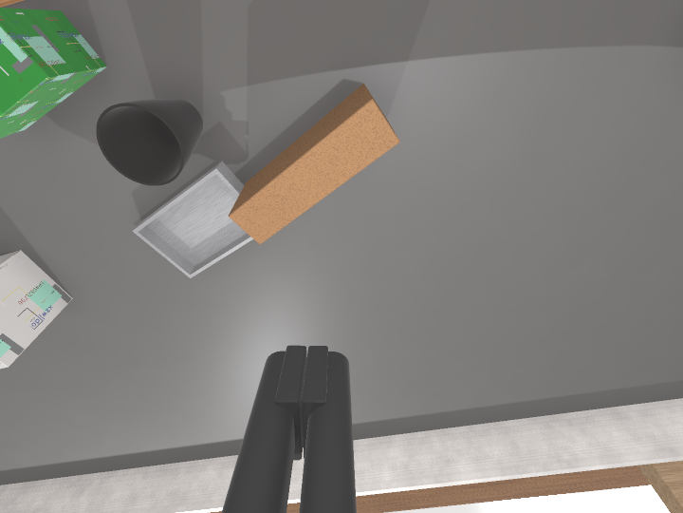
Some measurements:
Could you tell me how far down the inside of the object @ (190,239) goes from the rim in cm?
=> 1.9 cm
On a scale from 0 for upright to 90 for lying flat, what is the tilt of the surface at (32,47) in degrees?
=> 0°
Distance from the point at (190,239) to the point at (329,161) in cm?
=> 24.2 cm
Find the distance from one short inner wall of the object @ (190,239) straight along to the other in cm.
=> 13.3 cm
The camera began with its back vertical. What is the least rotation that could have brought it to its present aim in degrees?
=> 54°
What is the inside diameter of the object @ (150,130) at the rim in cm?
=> 6.4 cm
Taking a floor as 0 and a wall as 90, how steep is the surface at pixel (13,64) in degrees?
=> 0°
